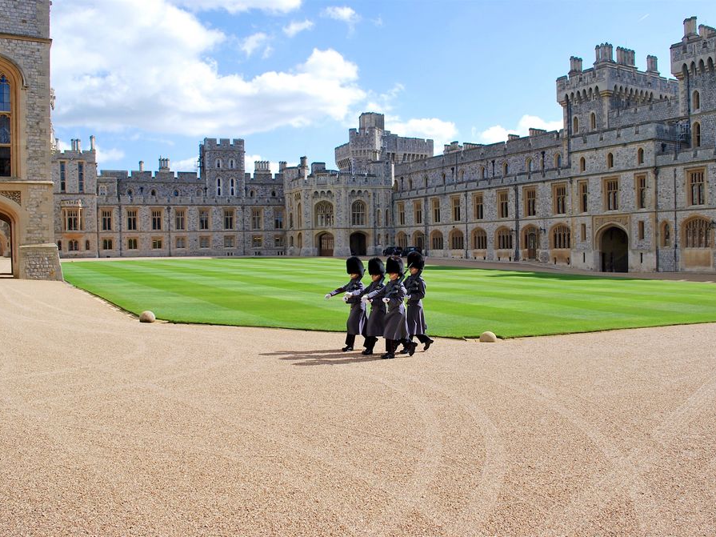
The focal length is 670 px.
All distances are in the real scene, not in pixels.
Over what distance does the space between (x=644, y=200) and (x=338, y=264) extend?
16844 mm

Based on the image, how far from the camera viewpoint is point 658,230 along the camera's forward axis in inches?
1342

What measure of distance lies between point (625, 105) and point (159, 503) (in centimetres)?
4458

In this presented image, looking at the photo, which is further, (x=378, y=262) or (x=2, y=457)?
(x=378, y=262)

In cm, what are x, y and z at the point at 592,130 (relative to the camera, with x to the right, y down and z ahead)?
(1442, -846, 4111)

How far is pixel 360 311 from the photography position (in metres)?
10.2

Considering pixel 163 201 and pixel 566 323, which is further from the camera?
pixel 163 201

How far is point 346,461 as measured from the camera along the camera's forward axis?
17.3ft

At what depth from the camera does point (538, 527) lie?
4.14 m

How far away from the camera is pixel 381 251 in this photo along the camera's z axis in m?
60.0

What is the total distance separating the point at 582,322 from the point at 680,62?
93.1 feet

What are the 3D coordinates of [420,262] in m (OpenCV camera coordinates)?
(0.93, -0.10, 10.05)

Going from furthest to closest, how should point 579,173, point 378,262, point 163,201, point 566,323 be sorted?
1. point 163,201
2. point 579,173
3. point 566,323
4. point 378,262

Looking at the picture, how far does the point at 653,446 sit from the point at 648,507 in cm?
133

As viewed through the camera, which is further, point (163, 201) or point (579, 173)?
point (163, 201)

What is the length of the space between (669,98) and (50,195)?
35920 mm

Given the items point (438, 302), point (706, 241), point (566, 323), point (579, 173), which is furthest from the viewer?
point (579, 173)

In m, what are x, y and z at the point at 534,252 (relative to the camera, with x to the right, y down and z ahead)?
(11.99, -1.09, 45.38)

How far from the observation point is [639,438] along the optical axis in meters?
5.81

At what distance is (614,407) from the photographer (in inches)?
268

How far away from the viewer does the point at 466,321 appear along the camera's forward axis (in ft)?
43.3

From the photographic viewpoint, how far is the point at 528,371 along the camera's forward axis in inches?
337

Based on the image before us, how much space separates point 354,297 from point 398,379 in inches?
89.1
